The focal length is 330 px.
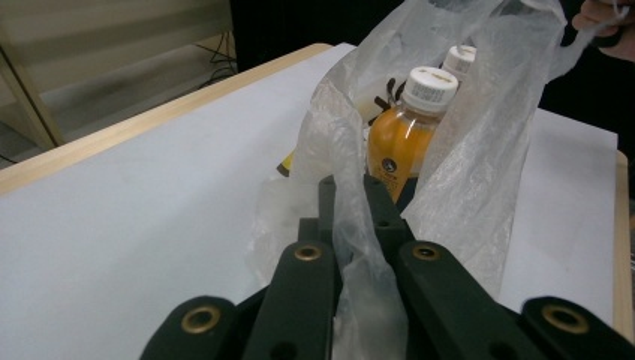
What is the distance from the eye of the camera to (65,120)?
1488mm

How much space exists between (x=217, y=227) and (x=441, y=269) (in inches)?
10.53

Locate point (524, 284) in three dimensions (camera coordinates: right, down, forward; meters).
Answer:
(0.186, 0.093, 0.287)

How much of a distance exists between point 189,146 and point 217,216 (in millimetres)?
119

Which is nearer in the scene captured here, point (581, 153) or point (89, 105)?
point (581, 153)

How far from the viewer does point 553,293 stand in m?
0.28

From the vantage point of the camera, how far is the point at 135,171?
13.59 inches

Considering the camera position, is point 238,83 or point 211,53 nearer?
point 238,83

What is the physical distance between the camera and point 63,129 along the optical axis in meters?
1.43

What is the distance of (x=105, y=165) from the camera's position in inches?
13.70

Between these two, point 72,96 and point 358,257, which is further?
point 72,96

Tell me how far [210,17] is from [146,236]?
5.608 feet

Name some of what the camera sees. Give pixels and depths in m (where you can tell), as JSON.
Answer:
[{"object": "bottle", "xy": [408, 135], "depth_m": 0.206}, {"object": "film", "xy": [352, 218]}]

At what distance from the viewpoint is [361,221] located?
8.4 cm

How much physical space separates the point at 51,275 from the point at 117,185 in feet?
0.34

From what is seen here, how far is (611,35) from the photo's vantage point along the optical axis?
331 mm

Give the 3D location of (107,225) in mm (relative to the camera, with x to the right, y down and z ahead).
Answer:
(-190, 42, 293)

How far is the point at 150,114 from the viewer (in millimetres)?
454
